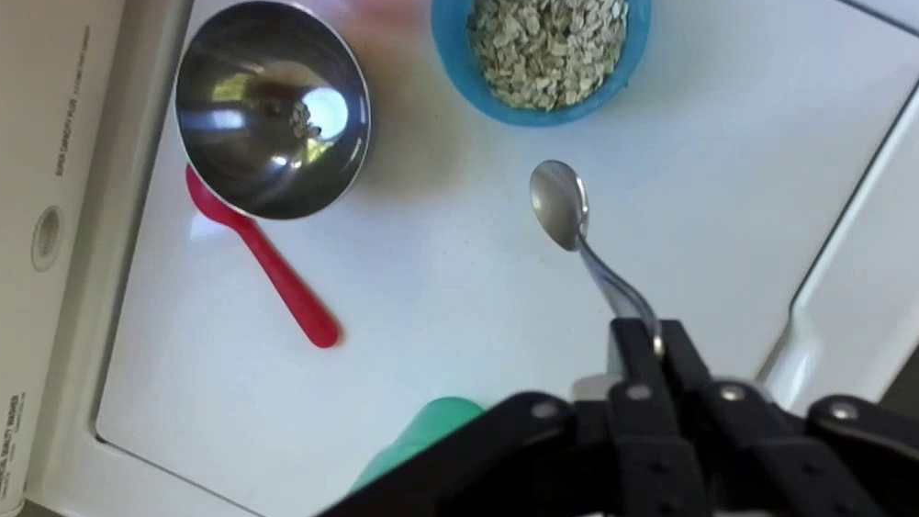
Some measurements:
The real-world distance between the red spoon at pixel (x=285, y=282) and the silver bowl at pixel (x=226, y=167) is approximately 4 inches.
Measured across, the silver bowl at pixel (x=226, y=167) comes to 4 inches.
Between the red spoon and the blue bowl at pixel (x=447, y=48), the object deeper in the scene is the red spoon.
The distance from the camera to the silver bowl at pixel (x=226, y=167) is 16 inches.
